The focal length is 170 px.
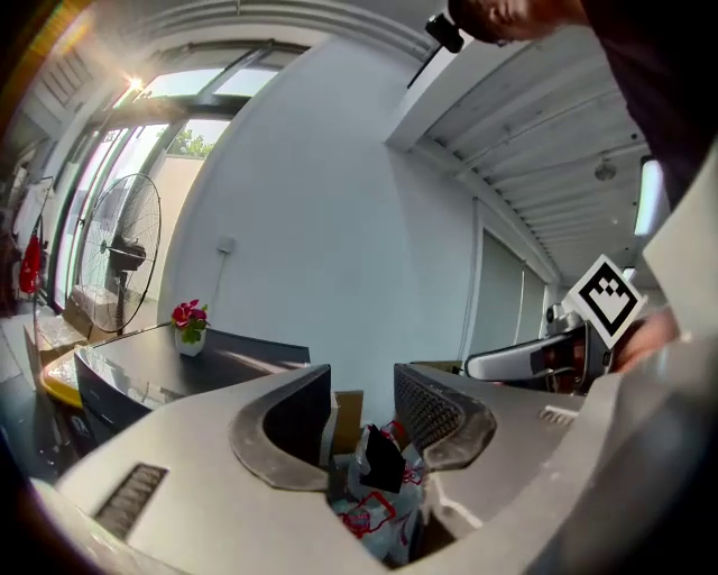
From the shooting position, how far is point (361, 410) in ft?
3.316

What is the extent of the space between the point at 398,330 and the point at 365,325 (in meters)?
0.265

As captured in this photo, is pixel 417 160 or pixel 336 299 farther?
pixel 417 160

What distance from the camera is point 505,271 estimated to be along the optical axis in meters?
2.001

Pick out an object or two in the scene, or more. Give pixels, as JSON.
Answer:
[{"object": "machine", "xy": [168, 361]}]

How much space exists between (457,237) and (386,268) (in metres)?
0.833

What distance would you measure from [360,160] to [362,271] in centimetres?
83.6

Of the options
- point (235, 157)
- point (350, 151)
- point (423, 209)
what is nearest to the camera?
point (235, 157)

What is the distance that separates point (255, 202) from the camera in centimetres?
84.5

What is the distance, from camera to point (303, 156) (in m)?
0.940

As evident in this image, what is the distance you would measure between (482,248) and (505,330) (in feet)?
4.282

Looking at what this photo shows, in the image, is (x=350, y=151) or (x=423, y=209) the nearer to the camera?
(x=350, y=151)

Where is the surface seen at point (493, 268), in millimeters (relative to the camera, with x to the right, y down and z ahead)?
(1672, -216, 1854)

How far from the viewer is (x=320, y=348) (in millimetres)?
973

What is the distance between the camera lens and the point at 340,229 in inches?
40.49

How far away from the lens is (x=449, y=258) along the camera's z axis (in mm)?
1367

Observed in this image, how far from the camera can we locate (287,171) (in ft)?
2.975

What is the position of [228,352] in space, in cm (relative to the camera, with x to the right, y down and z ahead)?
(-42.6, 21.1, 43.5)
